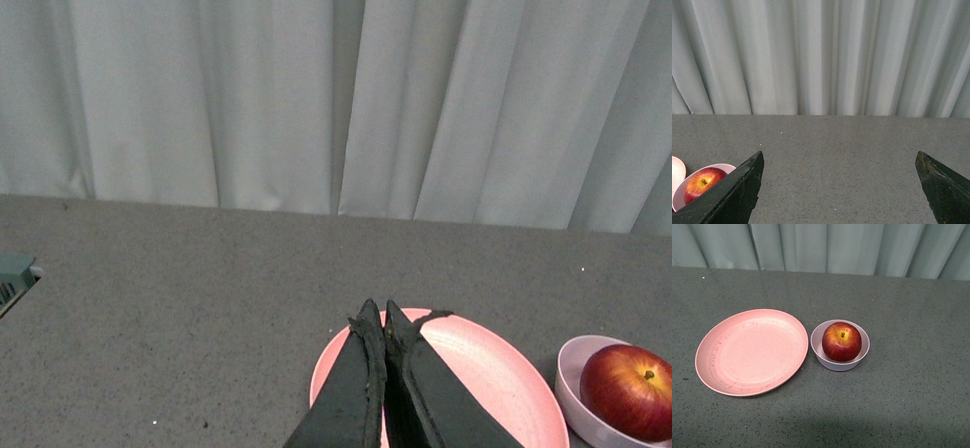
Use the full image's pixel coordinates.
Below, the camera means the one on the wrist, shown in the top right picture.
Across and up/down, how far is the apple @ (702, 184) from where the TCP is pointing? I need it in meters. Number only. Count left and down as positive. (0.229, 0.215)
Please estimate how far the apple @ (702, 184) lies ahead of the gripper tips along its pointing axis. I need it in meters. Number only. 0.154
